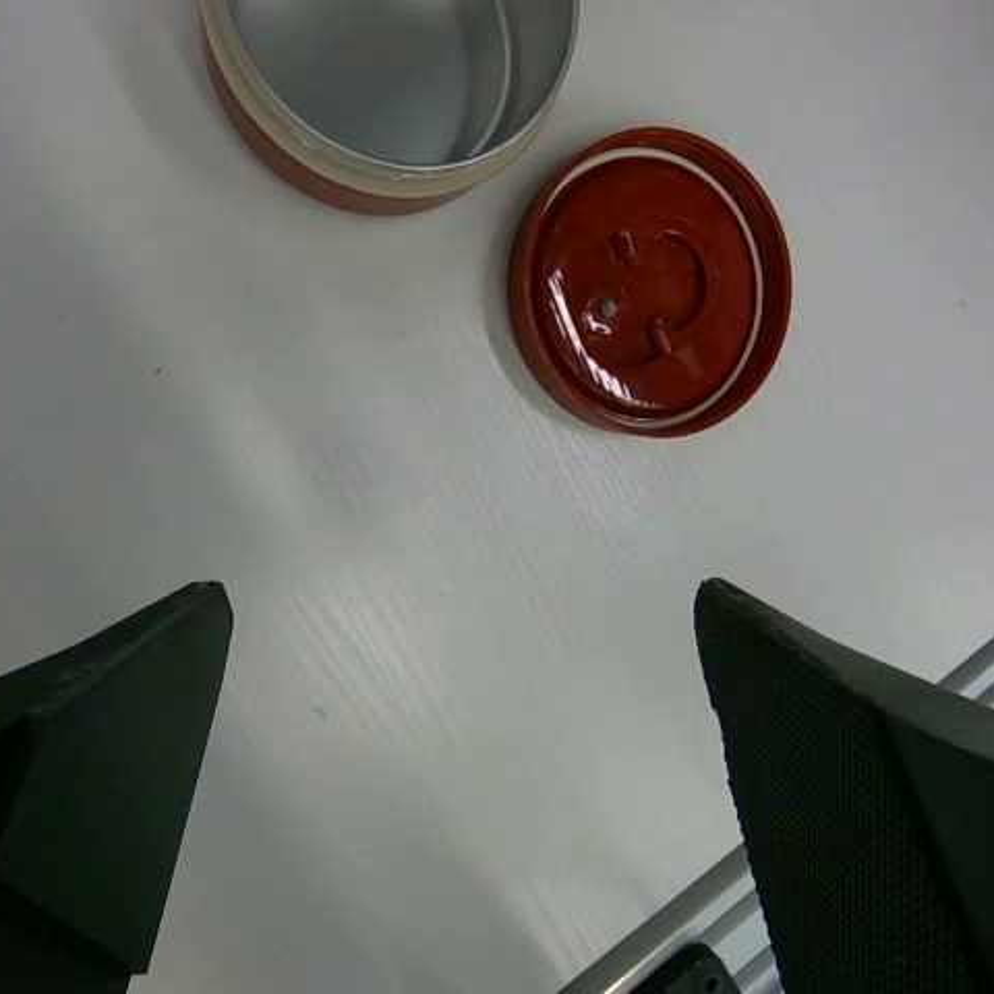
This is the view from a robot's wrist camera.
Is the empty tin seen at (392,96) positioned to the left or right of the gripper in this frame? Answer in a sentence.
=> To reach the empty tin seen at (392,96), the hand has to go left.
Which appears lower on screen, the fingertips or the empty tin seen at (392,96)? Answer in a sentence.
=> In the image, the fingertips appear lower than the empty tin seen at (392,96).
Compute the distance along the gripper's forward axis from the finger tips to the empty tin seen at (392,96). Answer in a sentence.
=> Along the tool axis, the empty tin seen at (392,96) sits beyond the tool tip by 209 mm.
